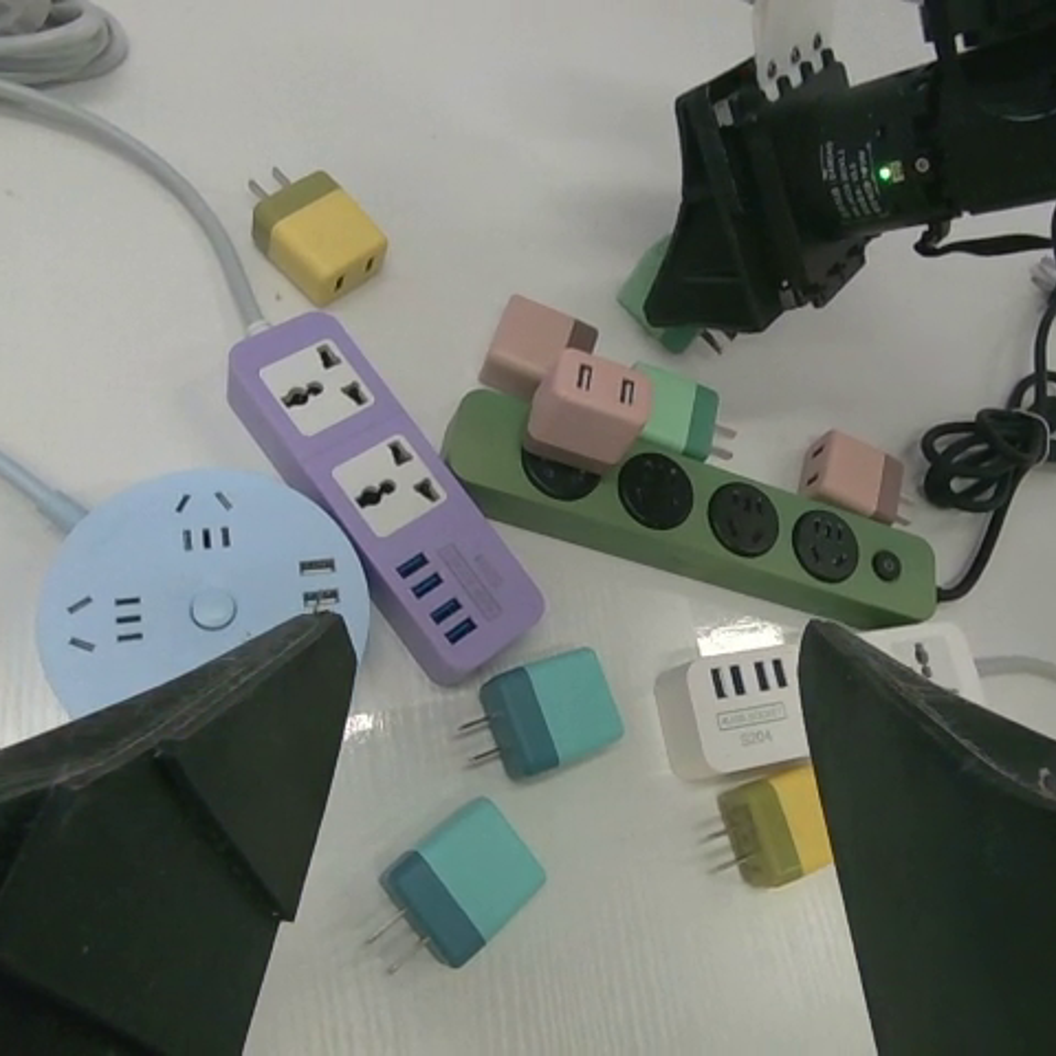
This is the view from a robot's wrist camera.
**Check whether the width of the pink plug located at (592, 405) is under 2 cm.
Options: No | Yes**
No

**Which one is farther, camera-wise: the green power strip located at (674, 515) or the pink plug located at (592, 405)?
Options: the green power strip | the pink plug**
the green power strip

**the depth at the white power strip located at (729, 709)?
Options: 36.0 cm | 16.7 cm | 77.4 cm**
36.0 cm

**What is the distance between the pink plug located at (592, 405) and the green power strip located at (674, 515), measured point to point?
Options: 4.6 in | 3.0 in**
3.0 in

